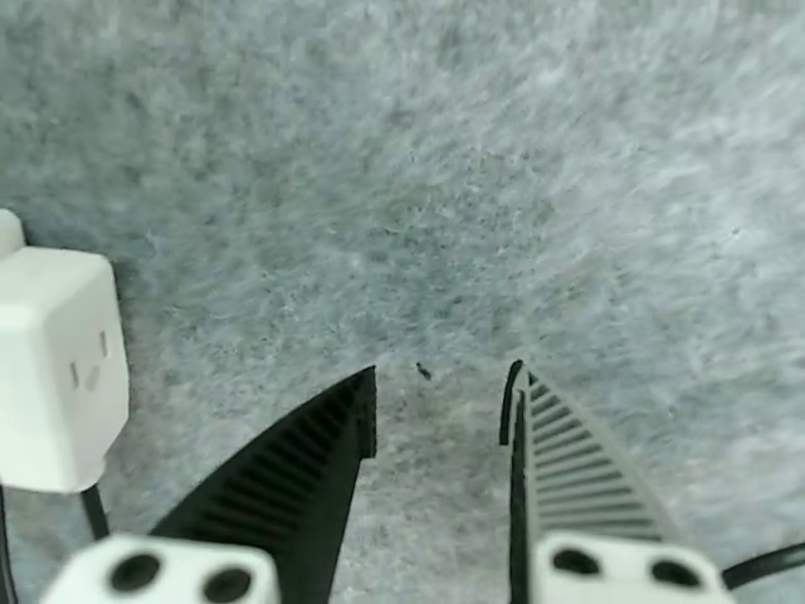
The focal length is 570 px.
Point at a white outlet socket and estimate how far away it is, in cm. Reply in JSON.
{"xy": [57, 364], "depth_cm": 11.0}
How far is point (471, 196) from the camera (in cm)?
11.8
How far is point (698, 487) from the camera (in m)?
0.145
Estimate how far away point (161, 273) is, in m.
0.128
